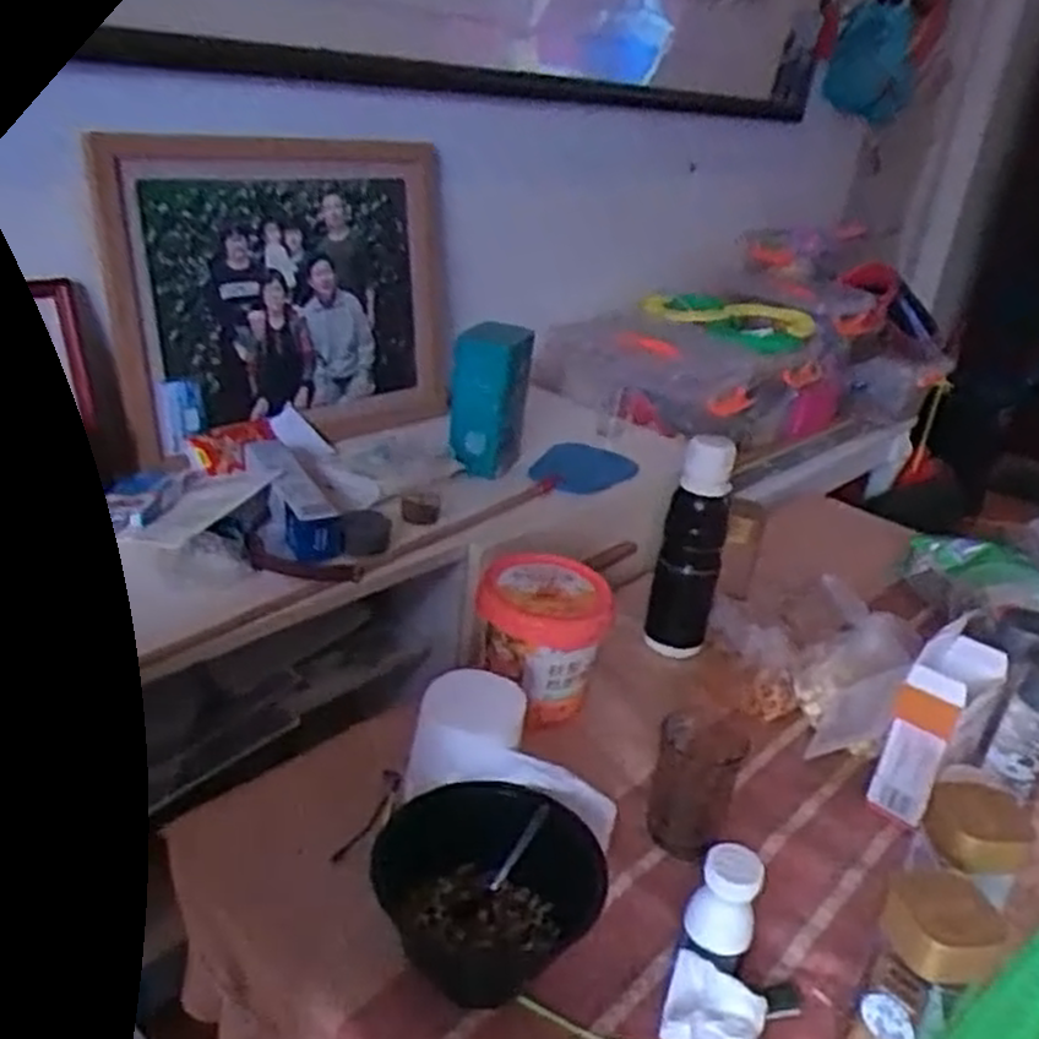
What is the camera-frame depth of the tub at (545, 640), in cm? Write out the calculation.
Edges: (542, 552), (542, 727)
True size across the view ≈ 18.0 cm
Size in pixels = 727 - 552 = 175 px
Focal length ≈ 940 px
Depth = focal length × true size / size in pixels = 940 × 18.0 / 175 = 96.7 cm
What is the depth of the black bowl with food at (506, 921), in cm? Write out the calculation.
Edges: (410, 963), (575, 813)
True size across the view ≈ 17.0 cm
Size in pixels = √((575 - 410)² + (963 - 813)²) = 223 px
Depth = focal length × true size / size in pixels = 940 × 17.0 / 223 = 71.7 cm
